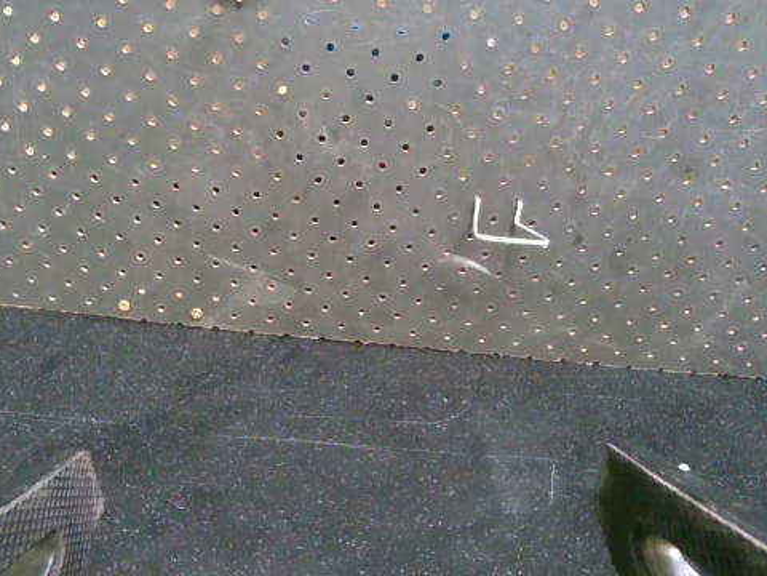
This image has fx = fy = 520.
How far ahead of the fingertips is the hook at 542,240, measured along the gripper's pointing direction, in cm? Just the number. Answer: 23.5
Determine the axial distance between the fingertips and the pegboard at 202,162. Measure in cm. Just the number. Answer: 24.8
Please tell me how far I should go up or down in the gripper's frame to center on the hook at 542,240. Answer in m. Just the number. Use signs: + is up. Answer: -0.041
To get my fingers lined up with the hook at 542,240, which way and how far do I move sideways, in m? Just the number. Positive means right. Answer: +0.113
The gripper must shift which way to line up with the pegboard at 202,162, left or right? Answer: left
